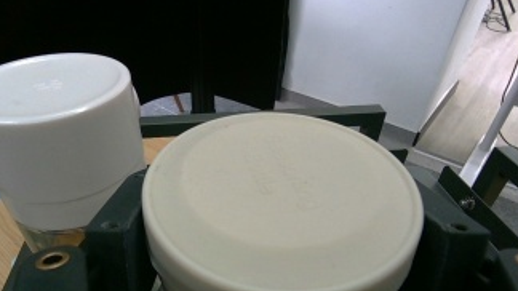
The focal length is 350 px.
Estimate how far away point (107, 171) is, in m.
0.10
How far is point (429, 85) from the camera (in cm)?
159.7
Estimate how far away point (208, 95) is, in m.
1.35
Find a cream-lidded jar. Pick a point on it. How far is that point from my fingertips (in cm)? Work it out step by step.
Where the fingertips would meet: pixel (263, 192), depth ≈ 11.2 cm
Cream-lidded jar: pixel (282, 211), depth ≈ 6.8 cm
Ahead = object depth - fingertip depth = 6.8 - 11.2 = -4.4 cm
Right of the fingertips ≈ 0.0 cm
Down from the fingertips ≈ 0.1 cm
Distance = √(ahead² + right² + down²) = √((-4.4)² + 0.0² + 0.1²) = 4.4 cm
